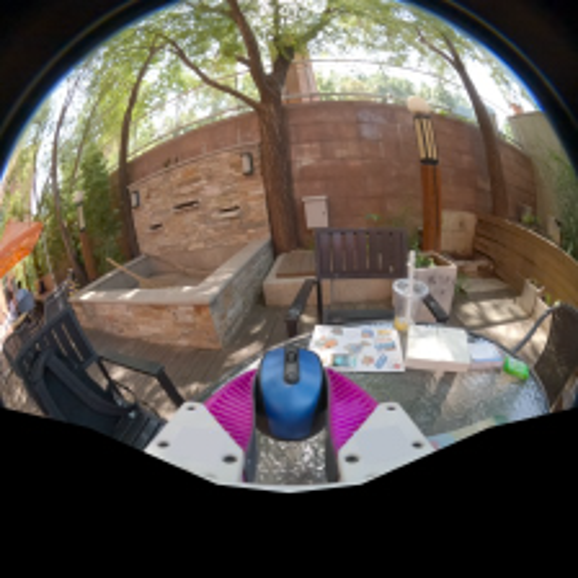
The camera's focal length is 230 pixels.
nearer to lens (the point at (378, 189) / the point at (169, 445)) - The point at (169, 445)
the point at (272, 225) depth - 3.04 metres
the point at (259, 272) depth value - 2.55 metres
camera distance difference the point at (189, 119) vs the point at (445, 138) - 0.47 metres
